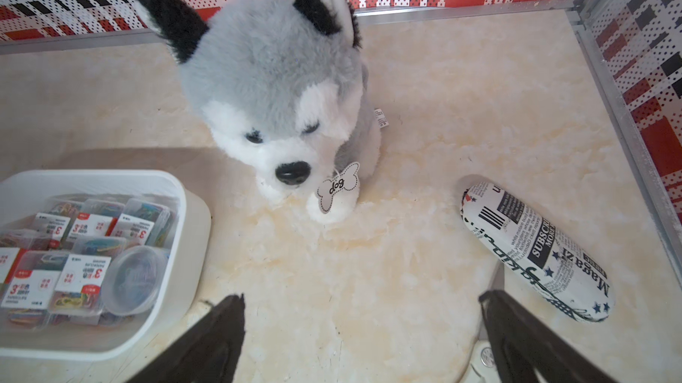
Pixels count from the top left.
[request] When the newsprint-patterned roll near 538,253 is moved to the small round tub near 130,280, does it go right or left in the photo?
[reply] left
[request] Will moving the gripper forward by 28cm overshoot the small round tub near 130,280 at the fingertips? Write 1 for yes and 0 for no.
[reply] 1
